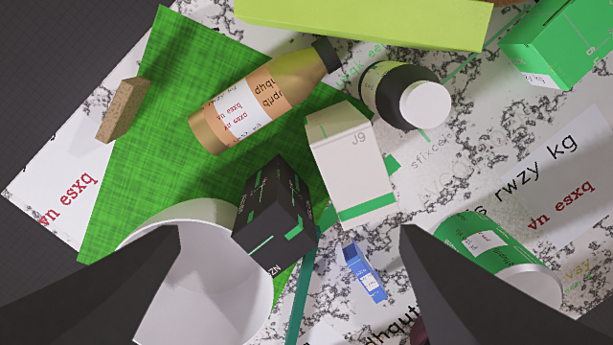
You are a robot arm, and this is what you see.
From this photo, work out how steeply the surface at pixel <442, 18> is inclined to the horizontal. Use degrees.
0°
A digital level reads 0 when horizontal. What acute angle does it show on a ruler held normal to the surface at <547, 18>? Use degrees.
1°
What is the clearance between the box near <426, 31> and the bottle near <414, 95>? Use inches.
0.5 inches
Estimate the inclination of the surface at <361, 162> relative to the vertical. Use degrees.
90°
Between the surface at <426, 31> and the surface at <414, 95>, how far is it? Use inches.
1.7 inches
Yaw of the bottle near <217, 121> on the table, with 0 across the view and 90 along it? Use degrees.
32°
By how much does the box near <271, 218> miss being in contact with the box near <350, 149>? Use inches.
0.8 inches
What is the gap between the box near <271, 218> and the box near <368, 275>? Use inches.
2.9 inches
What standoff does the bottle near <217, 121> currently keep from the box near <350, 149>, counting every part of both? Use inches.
0.6 inches
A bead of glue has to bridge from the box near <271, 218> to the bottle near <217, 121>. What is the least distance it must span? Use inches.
1.3 inches
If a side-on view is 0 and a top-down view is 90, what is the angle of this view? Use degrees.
71°
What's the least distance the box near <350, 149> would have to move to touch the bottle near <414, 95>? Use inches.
0.5 inches
